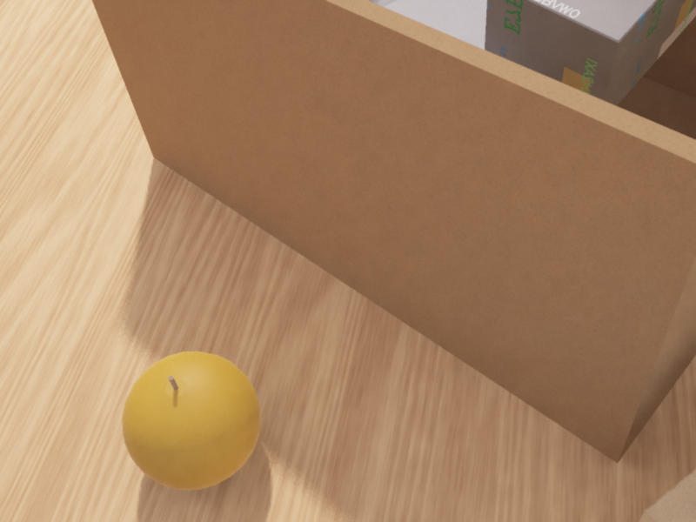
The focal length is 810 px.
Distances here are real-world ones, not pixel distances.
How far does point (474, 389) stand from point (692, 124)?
0.273 metres

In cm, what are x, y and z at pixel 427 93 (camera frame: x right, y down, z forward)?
(3.4, -7.1, 34.4)

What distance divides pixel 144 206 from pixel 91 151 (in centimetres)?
8.3

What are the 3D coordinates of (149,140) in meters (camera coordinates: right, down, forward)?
(-0.150, -0.091, 0.609)

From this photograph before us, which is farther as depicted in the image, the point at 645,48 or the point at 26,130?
the point at 26,130

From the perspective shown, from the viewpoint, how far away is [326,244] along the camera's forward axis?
20.13 inches

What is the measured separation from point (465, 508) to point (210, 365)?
6.10 inches

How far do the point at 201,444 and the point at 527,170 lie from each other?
0.209 meters

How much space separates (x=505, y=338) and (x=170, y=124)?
0.914ft

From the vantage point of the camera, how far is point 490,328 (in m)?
0.437

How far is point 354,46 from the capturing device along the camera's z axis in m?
0.358

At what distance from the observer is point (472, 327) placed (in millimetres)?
449

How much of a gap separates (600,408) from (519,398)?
0.062m

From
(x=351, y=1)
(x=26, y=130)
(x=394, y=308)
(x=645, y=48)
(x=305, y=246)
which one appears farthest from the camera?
(x=26, y=130)

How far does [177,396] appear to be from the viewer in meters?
0.410

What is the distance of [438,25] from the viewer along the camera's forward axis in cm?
57.6

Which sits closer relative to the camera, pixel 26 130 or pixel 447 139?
pixel 447 139

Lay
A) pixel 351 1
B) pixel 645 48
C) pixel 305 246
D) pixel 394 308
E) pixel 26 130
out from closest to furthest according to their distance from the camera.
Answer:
1. pixel 351 1
2. pixel 645 48
3. pixel 394 308
4. pixel 305 246
5. pixel 26 130

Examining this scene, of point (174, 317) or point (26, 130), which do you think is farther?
point (26, 130)

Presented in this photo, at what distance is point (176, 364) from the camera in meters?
0.425

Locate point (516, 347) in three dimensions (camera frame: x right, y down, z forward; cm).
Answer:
(9.0, 4.6, 43.1)

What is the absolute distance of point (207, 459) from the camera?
40.8 cm

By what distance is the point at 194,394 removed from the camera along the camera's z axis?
1.347 ft
